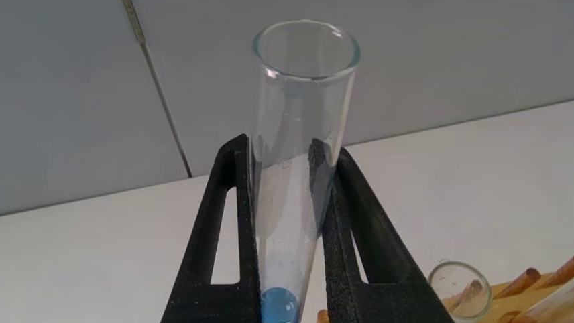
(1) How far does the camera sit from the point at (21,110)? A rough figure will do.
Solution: 0.29 meters
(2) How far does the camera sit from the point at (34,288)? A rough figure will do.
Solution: 0.34 meters
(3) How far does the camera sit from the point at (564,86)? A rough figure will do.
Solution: 0.43 meters
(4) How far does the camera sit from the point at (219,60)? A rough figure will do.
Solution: 0.30 meters
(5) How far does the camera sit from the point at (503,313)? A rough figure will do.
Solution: 0.23 meters
